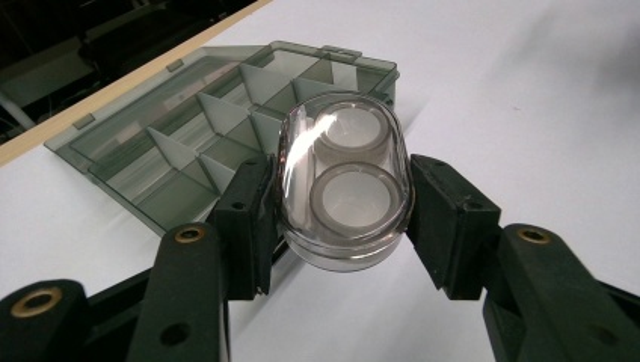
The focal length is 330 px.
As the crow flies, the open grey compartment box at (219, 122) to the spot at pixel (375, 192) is 22 centimeters.
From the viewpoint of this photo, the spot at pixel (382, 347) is 15 centimeters away.
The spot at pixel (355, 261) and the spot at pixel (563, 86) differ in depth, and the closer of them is the spot at pixel (355, 261).
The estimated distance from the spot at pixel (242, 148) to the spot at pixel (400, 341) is 16 centimeters.
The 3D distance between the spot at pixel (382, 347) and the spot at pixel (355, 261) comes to 10 centimeters.
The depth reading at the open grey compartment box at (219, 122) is 27 centimeters.
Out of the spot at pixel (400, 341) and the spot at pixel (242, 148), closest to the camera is the spot at pixel (400, 341).
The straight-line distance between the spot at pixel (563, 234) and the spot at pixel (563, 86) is 15 centimeters.
